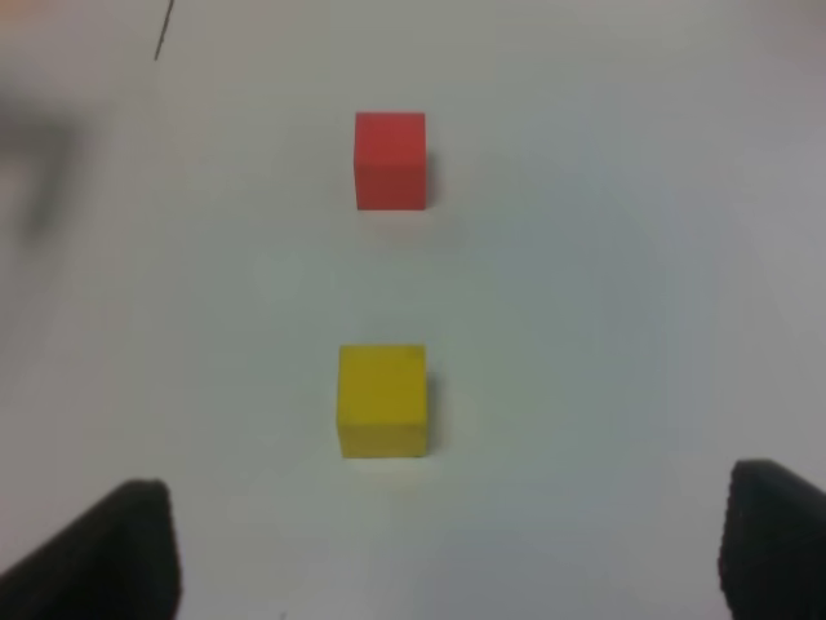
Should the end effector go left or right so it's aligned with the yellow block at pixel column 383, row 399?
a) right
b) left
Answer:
b
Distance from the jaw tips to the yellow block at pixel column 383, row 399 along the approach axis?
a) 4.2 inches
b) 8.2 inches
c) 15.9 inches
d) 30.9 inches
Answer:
b
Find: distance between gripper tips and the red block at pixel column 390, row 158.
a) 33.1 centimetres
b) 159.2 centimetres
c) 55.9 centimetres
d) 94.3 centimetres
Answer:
a
